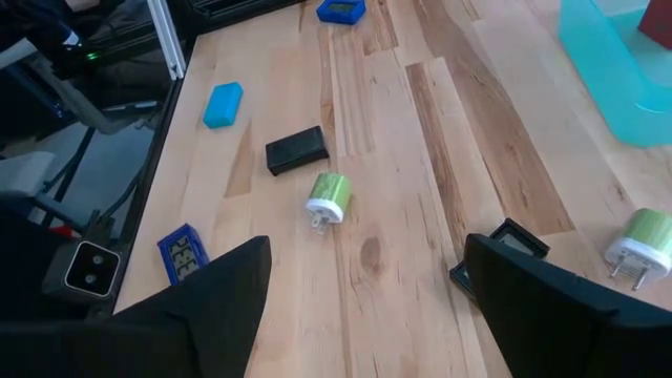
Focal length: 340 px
Operator: In a left-right flipped copy of this picture, which side would the blue block @ column 227, row 92 be on relative to the red block @ column 654, row 24, left or right?
Robot: Right.
Operator: If the image is covered over from the top downward, is the blue block @ column 227, row 92 hidden before the red block @ column 654, row 24?
Robot: No.
Operator: If the camera photo were rotated 360 degrees, which side of the blue block @ column 227, row 92 would the red block @ column 654, row 24 appear on: right or left?
Robot: Right.
